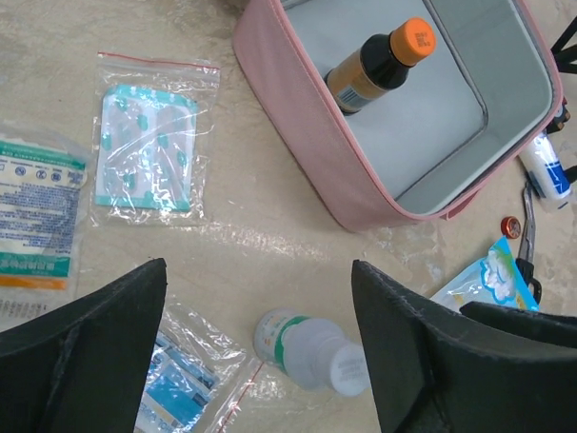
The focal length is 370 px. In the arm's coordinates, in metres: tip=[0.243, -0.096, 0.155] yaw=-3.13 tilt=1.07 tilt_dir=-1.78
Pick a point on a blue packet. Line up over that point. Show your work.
Blue packet: at (493, 281)
Spot straight below the gripper: (192, 271)
Offset right in the picture ≈ 0.308 m
Offset up in the picture ≈ -0.008 m
Picture right, in the arm's axes = (cos(yaw), sin(yaw)) = (cos(-3.13), sin(-3.13)) = (-1.000, -0.012)
Picture up, in the arm's axes = (-sin(yaw), cos(yaw)) = (0.012, -1.000)
Move = offset right * picture right + offset up * picture up = 0.308 * (-1.000, -0.012) + (-0.008) * (0.012, -1.000) = (-0.308, 0.004) m
Goal = tip + move = (0.243, -0.096) + (-0.308, 0.004) = (-0.065, -0.092) m
Distance to move = sqrt((-0.308)^2 + 0.004^2) = 0.308 m
Lined up already (within 0.02 m)? 0.308 >= 0.02, so no
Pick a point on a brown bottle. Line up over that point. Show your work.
Brown bottle: at (377, 68)
Spot straight below the gripper: (192, 271)
Offset right in the picture ≈ 0.115 m
Offset up in the picture ≈ 0.150 m
Picture right, in the arm's axes = (cos(yaw), sin(yaw)) = (cos(-3.13), sin(-3.13)) = (-1.000, -0.012)
Picture up, in the arm's axes = (-sin(yaw), cos(yaw)) = (0.012, -1.000)
Move = offset right * picture right + offset up * picture up = 0.115 * (-1.000, -0.012) + 0.150 * (0.012, -1.000) = (-0.113, -0.151) m
Goal = tip + move = (0.243, -0.096) + (-0.113, -0.151) = (0.130, -0.247) m
Distance to move = sqrt((-0.113)^2 + (-0.151)^2) = 0.189 m
Lined up already (within 0.02 m)? 0.189 >= 0.02, so no
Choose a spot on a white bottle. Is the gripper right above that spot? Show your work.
White bottle: at (311, 349)
Spot straight below the gripper: (192, 271)
Offset right in the picture ≈ 0.058 m
Offset up in the picture ≈ -0.046 m
Picture right, in the arm's axes = (cos(yaw), sin(yaw)) = (cos(-3.13), sin(-3.13)) = (-1.000, -0.012)
Picture up, in the arm's axes = (-sin(yaw), cos(yaw)) = (0.012, -1.000)
Move = offset right * picture right + offset up * picture up = 0.058 * (-1.000, -0.012) + (-0.046) * (0.012, -1.000) = (-0.059, 0.045) m
Goal = tip + move = (0.243, -0.096) + (-0.059, 0.045) = (0.184, -0.051) m
Distance to move = sqrt((-0.059)^2 + 0.045^2) = 0.074 m
Lined up (within 0.02 m)? 0.074 >= 0.02, so no
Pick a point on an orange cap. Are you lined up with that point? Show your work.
Orange cap: at (412, 40)
Spot straight below the gripper: (192, 271)
Offset right in the picture ≈ 0.122 m
Offset up in the picture ≈ 0.157 m
Picture right, in the arm's axes = (cos(yaw), sin(yaw)) = (cos(-3.13), sin(-3.13)) = (-1.000, -0.012)
Picture up, in the arm's axes = (-sin(yaw), cos(yaw)) = (0.012, -1.000)
Move = offset right * picture right + offset up * picture up = 0.122 * (-1.000, -0.012) + 0.157 * (0.012, -1.000) = (-0.120, -0.158) m
Goal = tip + move = (0.243, -0.096) + (-0.120, -0.158) = (0.123, -0.254) m
Distance to move = sqrt((-0.120)^2 + (-0.158)^2) = 0.198 m
Lined up (within 0.02 m)? 0.198 >= 0.02, so no
